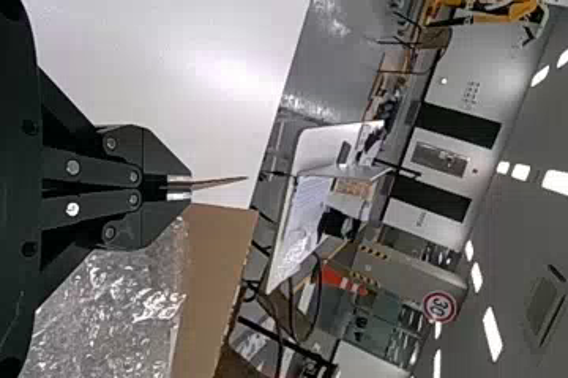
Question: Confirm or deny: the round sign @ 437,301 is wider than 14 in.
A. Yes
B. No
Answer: A.

